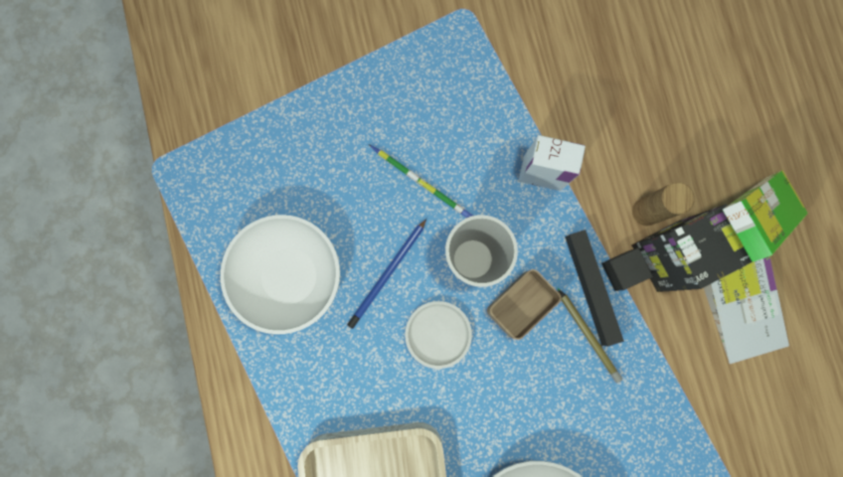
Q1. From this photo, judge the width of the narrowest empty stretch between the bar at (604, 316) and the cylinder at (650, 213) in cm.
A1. 6.2

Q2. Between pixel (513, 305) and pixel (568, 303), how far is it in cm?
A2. 5.9

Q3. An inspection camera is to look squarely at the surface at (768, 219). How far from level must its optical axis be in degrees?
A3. 46

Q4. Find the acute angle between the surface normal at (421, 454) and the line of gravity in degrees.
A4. 0

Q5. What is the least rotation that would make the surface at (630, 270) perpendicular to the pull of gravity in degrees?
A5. 0

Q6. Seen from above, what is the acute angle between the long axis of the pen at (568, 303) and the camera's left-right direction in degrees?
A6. 57

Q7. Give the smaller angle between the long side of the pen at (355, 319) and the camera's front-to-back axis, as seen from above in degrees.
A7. 36

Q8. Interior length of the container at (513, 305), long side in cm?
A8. 6.4

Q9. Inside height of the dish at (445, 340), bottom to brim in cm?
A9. 0.9

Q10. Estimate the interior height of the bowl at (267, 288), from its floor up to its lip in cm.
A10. 4.2

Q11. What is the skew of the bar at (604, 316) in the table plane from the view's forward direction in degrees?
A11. 16

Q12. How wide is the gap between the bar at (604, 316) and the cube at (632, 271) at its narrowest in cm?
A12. 1.1

